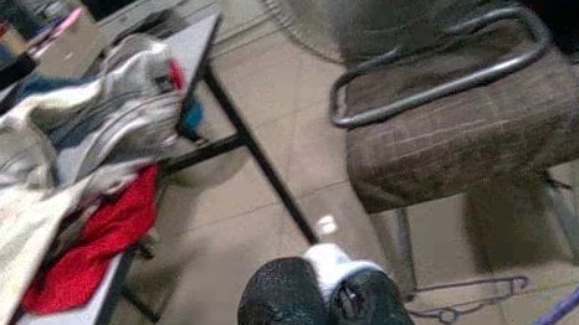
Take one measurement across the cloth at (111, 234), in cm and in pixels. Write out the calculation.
Actual span ≈ 17.4 cm
Endpoints: (38, 314), (155, 186)
Apparent span = sqrt((155 - 38)^2 + (314 - 186)^2) = 173 px
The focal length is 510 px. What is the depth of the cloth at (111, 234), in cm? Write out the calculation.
Depth = focal length * actual span / apparent span = 510 * 17.4 / 173 = 51.3 cm
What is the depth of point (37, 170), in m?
0.554
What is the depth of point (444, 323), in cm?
108.6
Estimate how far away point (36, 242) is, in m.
0.495
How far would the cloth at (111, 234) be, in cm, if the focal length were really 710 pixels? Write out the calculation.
Depth = focal length * actual span / apparent span = 710 * 17.4 / 173 = 71.4 cm
